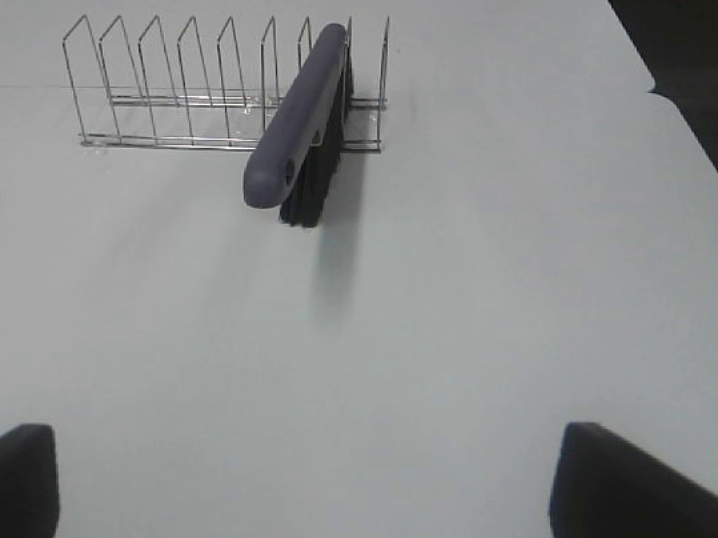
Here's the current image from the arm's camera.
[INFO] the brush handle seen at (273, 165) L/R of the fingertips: Left
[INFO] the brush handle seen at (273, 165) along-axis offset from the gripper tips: 30 cm
